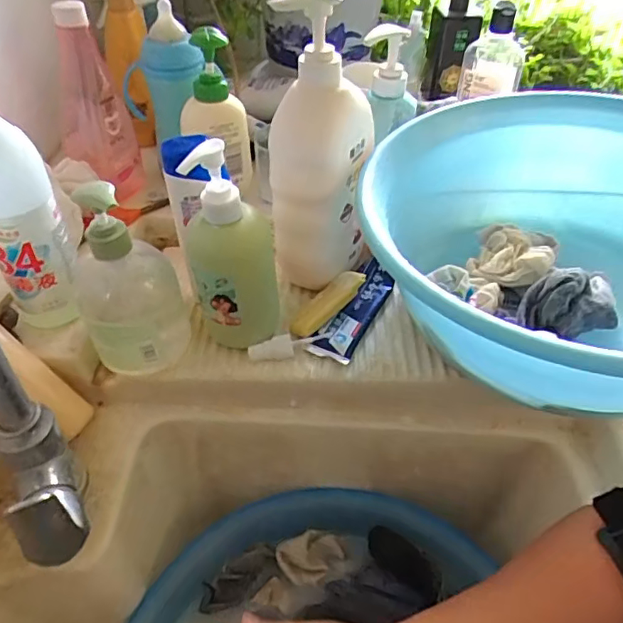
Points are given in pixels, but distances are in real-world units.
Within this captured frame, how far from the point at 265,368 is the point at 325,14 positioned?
290 millimetres

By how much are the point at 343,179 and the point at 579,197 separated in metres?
0.276

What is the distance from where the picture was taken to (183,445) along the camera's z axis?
1.641 ft

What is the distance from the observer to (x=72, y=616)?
1.440 feet

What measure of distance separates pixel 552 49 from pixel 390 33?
0.800 metres

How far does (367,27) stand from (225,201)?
1.844ft

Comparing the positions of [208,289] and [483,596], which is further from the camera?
[208,289]

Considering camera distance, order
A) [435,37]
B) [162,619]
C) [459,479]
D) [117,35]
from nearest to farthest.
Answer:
[162,619], [459,479], [117,35], [435,37]

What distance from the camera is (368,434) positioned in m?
0.498

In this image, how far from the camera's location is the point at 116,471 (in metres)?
0.452

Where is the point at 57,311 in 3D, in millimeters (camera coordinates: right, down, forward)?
(-224, 0, 468)

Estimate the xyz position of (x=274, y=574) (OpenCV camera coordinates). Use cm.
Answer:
(-3.6, 24.6, 51.5)

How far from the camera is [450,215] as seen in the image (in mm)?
578

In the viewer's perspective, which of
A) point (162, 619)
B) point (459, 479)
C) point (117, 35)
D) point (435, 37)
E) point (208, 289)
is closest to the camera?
point (208, 289)

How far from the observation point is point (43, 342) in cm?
45.5

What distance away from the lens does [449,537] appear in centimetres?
51.6

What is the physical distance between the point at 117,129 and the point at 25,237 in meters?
0.222

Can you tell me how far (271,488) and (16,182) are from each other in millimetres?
365

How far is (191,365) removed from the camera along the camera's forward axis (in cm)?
47.9

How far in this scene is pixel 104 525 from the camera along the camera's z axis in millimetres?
419

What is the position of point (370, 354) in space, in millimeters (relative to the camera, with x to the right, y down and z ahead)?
(52, 38, 487)

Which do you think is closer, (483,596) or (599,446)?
(483,596)

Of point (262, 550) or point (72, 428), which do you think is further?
point (262, 550)
